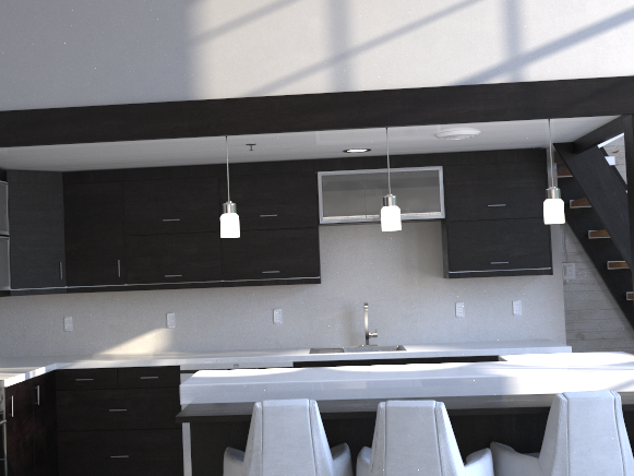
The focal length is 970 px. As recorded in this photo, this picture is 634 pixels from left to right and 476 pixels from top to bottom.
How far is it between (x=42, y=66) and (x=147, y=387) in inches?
100

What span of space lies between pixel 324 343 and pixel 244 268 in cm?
88

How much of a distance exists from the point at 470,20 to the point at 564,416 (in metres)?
2.20

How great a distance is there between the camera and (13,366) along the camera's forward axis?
659 cm

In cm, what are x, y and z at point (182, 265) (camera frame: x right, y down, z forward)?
(-99, 21, 708)

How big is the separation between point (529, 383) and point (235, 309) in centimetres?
334

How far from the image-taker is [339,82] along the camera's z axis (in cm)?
510

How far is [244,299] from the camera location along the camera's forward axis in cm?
740

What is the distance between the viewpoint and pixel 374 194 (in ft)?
23.2

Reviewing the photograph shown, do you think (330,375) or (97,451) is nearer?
(330,375)

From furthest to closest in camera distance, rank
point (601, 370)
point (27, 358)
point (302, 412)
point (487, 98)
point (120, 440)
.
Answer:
1. point (27, 358)
2. point (120, 440)
3. point (487, 98)
4. point (601, 370)
5. point (302, 412)

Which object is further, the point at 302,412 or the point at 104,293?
the point at 104,293

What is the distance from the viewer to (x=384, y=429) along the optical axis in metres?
3.83

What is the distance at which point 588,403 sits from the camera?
3.91 meters

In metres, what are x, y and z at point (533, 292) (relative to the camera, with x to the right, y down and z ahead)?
(1.61, 0.40, 7.36)

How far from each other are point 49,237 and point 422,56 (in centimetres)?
330

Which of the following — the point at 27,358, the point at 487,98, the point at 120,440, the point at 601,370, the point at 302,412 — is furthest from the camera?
the point at 27,358

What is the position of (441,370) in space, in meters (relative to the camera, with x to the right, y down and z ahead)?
(0.60, 0.64, 4.74)

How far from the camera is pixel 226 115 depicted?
508 cm

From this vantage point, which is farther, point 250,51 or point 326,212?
point 326,212

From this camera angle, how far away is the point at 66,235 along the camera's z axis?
23.3 feet

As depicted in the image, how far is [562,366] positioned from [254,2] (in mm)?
2428

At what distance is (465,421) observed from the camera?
4463 millimetres
